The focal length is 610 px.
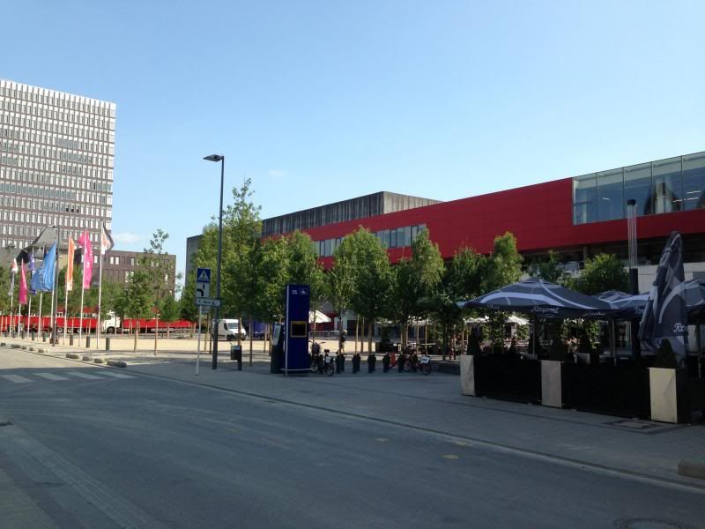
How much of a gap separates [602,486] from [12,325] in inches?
2916

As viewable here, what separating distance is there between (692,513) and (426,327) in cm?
3216

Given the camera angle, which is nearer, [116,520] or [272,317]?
[116,520]

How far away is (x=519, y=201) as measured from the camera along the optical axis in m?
51.4

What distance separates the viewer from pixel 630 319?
1853cm

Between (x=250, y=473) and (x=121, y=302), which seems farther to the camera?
(x=121, y=302)

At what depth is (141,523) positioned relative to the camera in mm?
5738

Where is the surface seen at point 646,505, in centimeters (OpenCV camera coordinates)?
(332, 273, 685)

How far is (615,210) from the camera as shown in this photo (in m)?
44.9

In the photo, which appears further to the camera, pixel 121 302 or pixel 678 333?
pixel 121 302

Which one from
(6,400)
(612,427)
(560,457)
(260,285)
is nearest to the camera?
(560,457)

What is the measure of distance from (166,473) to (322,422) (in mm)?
5005

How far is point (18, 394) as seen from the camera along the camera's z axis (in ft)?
51.3

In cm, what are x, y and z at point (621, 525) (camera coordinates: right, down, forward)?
(269, 261, 606)

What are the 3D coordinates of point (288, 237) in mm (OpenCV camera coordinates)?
(-6329, -2662, 60000)

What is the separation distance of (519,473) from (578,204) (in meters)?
42.5

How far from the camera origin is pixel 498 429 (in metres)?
11.7

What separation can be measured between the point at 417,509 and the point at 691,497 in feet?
11.5

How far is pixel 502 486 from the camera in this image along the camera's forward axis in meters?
7.50

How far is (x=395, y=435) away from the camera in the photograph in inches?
436

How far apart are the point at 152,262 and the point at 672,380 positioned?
1251 inches

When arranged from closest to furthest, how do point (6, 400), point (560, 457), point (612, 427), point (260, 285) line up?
point (560, 457)
point (612, 427)
point (6, 400)
point (260, 285)

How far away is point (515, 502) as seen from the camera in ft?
22.3
